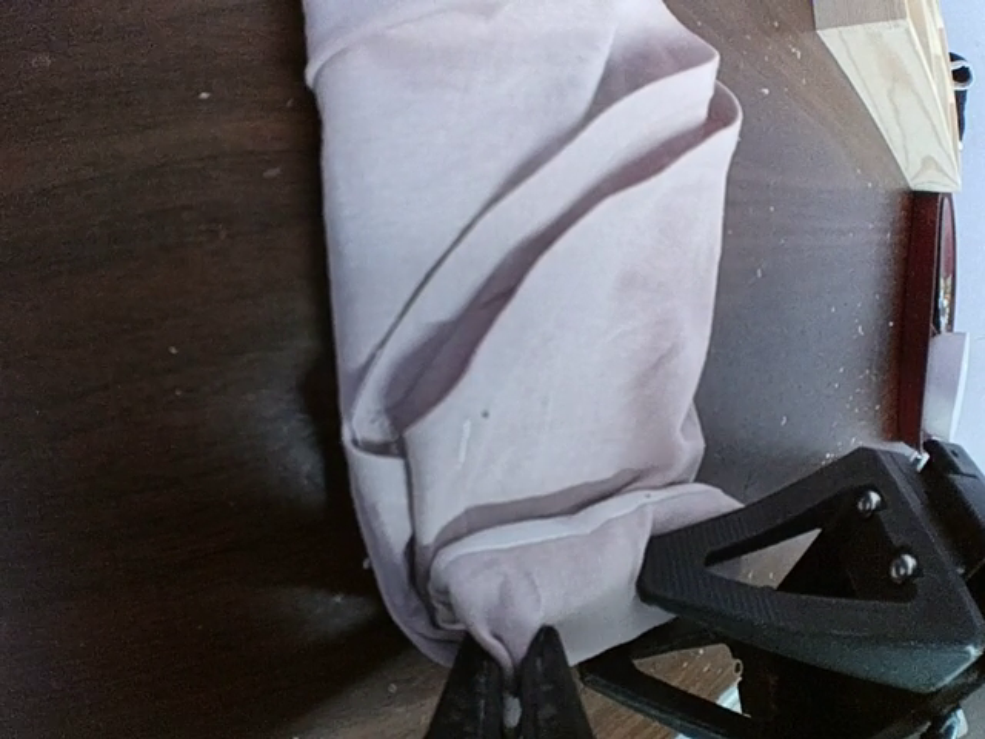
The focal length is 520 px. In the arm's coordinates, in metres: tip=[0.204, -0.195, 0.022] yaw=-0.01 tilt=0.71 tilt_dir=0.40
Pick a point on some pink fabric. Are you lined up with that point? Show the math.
Pink fabric: at (528, 154)
Going straight down, the gripper lands at: (464, 610)
Offset right in the image ≈ 0.010 m
Offset up in the image ≈ 0.094 m
Image right, in the arm's axes = (cos(yaw), sin(yaw)) = (cos(-0.01), sin(-0.01)) = (1.000, -0.010)
Image up, in the arm's axes = (-sin(yaw), cos(yaw)) = (0.010, 1.000)
Move = offset right · image right + offset up · image up = 0.010 · (1.000, -0.010) + 0.094 · (0.010, 1.000) = (0.011, 0.094) m
Target = tip + move = (0.204, -0.195) + (0.011, 0.094) = (0.215, -0.101) m
Length of the move = √(0.011² + 0.094²) = 0.095 m
Lined up (within 0.02 m)? 0.095 ≥ 0.02, so no
